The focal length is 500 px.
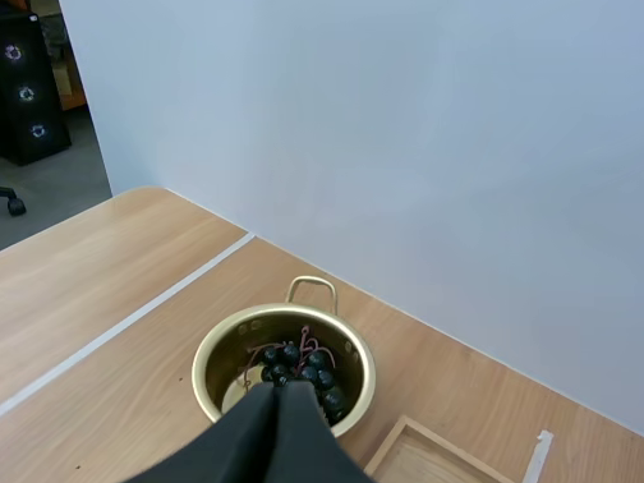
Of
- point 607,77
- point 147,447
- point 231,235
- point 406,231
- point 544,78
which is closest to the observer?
point 607,77

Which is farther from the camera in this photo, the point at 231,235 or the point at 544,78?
the point at 231,235

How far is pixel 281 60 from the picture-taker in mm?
543

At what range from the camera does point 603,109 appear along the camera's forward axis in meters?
0.383

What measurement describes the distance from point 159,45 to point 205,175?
0.583ft

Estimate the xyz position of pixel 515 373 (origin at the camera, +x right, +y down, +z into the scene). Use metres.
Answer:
(0.224, 0.153, 0.556)

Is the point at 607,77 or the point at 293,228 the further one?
the point at 293,228

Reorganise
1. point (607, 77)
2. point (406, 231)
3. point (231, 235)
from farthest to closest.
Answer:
point (231, 235), point (406, 231), point (607, 77)

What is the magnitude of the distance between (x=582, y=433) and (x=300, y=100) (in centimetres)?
46.7

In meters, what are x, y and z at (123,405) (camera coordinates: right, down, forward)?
(-0.197, 0.163, 0.486)

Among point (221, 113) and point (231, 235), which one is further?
point (231, 235)

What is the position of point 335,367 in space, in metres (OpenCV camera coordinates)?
(0.014, 0.132, 0.511)

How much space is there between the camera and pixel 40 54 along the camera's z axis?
2.093m

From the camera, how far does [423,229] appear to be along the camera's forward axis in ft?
1.782

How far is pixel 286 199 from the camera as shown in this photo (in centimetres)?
65.0

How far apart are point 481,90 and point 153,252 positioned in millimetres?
463

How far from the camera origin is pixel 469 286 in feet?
1.781

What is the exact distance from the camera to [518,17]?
38.8cm

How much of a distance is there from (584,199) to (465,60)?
6.24 inches

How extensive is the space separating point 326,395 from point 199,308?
21.0 cm

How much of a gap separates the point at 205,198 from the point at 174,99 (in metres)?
0.149

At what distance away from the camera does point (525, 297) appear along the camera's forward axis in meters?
0.506

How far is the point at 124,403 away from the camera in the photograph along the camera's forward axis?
489 millimetres
